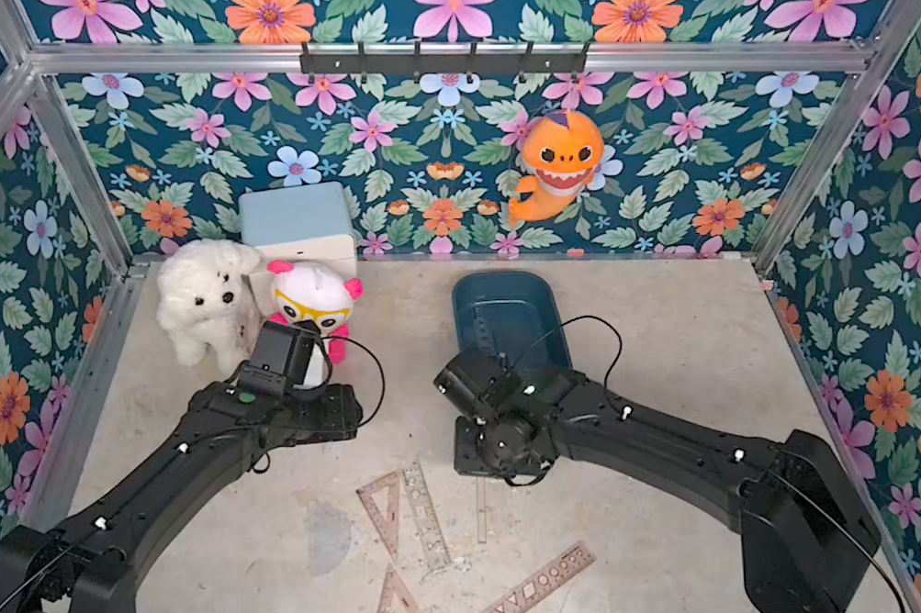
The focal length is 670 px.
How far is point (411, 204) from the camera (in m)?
1.176
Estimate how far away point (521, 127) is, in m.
1.072
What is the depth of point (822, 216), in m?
1.106
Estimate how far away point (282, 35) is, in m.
0.948
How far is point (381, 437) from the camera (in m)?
1.000
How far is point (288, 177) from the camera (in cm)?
113.9
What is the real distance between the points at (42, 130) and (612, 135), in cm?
88.4
